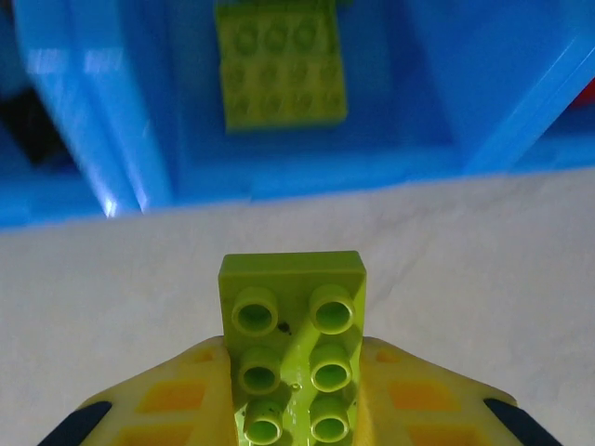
The camera sees point (252, 228) at a depth of 20 cm.
The photo places the lime brick @ (293, 316) at a depth of 8 cm.
The camera is separated from point (382, 18) by 21 cm.
Measured from the camera, the farther of point (314, 347) and the counter @ (483, 279) is the counter @ (483, 279).
